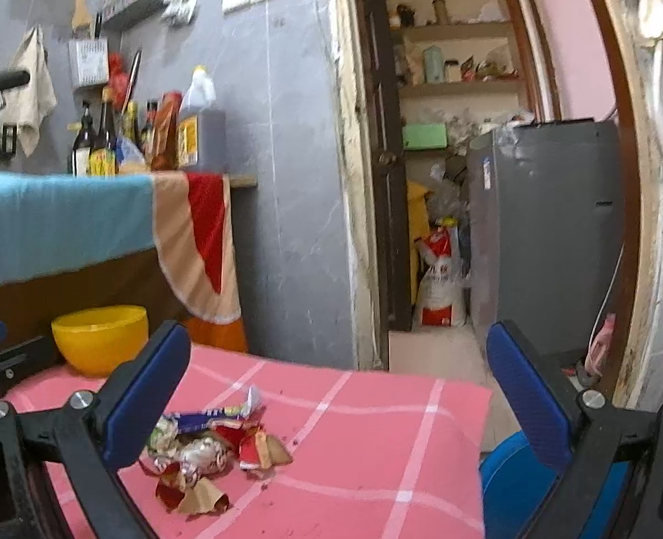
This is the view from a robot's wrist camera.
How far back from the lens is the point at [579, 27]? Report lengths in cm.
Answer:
85.4 centimeters
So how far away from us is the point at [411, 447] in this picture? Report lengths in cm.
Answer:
23.3 centimeters
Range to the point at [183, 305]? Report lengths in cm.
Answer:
57.2 centimeters
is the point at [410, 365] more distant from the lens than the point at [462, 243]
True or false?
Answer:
false
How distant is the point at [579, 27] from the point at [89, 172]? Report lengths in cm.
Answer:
176.3 centimeters
